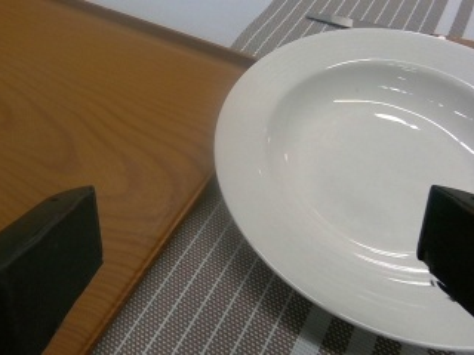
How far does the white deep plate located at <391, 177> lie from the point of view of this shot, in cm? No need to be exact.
Its depth is about 20cm.
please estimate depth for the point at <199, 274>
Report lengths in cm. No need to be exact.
Roughly 18cm from the viewpoint.
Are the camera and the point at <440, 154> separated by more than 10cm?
Yes
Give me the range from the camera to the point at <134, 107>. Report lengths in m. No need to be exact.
0.25m, roughly.
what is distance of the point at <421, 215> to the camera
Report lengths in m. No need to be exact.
Looks like 0.19m.
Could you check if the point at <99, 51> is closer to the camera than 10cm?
No
